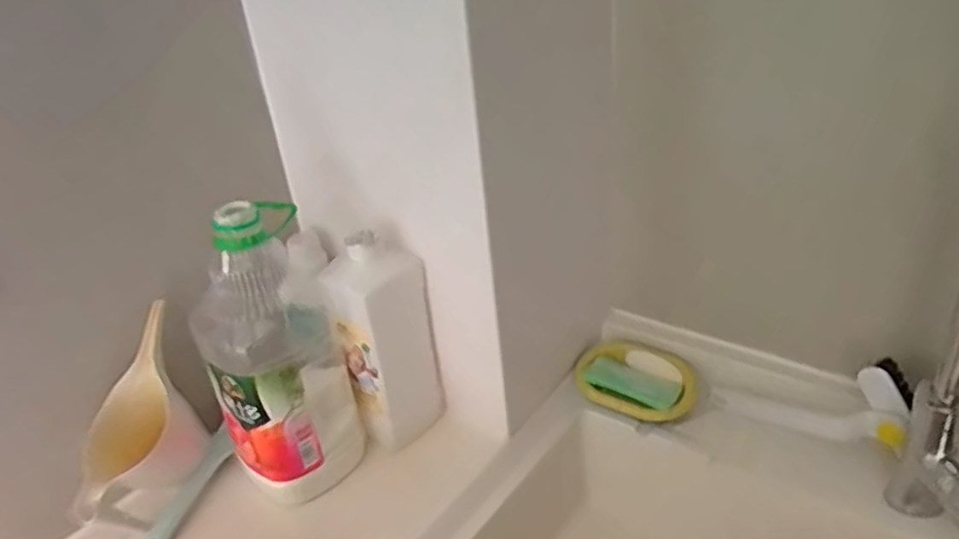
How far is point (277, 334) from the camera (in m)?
0.577
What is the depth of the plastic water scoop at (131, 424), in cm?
62.4
